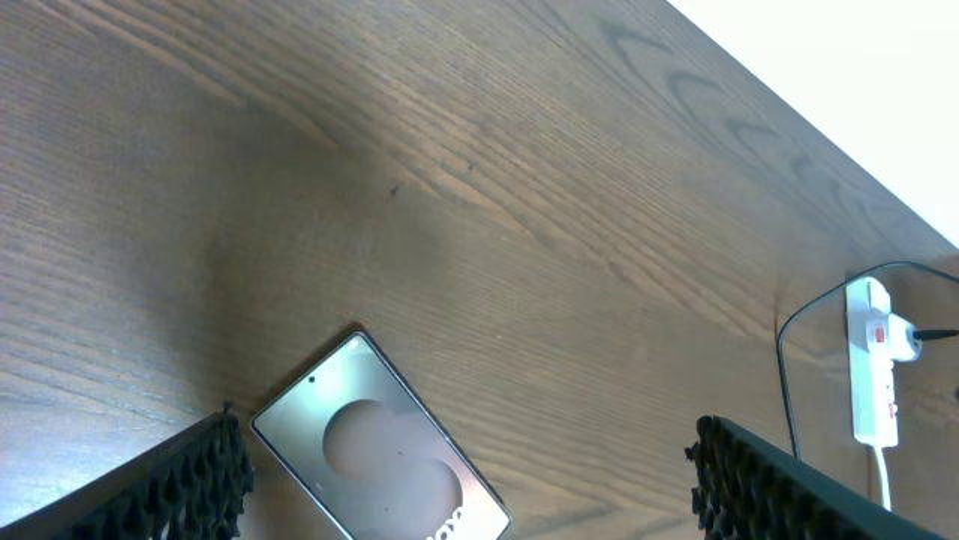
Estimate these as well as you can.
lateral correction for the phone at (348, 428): left
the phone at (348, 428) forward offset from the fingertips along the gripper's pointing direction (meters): 0.147
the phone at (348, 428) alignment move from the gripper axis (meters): left by 0.079; down by 0.138
